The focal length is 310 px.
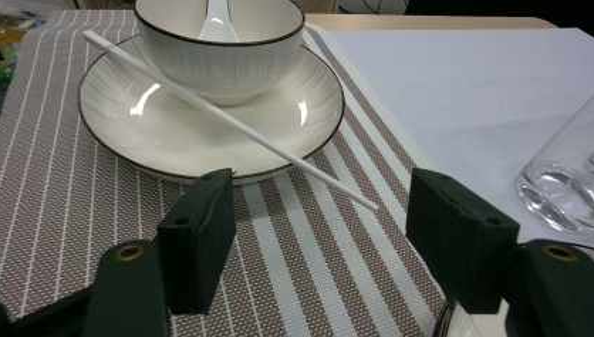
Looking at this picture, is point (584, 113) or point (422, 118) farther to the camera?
point (422, 118)

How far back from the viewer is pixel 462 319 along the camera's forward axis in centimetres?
13.8

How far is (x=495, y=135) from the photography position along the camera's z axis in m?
0.283

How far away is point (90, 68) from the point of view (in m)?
0.211

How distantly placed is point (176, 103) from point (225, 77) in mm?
73

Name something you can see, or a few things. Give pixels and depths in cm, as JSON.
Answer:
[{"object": "plate", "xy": [159, 131], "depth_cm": 22.0}, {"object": "spoon", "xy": [218, 19], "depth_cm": 23.9}, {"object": "single chopstick", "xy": [229, 118], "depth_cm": 19.3}, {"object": "white bowl", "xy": [216, 57], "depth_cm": 18.0}, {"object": "striped placemat", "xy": [67, 211], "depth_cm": 17.6}]

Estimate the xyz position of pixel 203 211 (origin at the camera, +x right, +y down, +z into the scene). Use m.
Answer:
(-0.022, 0.010, 0.074)

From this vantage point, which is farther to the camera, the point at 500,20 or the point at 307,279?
the point at 500,20

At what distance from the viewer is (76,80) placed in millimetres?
252

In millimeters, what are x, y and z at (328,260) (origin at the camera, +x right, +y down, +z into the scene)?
(19, 54, 179)

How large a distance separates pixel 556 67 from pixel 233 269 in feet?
1.576

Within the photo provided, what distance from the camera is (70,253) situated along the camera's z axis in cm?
16.1

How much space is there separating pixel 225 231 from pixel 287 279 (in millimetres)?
93

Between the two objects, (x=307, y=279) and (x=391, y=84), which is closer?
(x=307, y=279)

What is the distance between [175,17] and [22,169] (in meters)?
0.147

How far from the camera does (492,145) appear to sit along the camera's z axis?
27.3 centimetres

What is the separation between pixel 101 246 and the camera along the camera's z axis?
0.543ft

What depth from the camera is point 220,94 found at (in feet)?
0.681
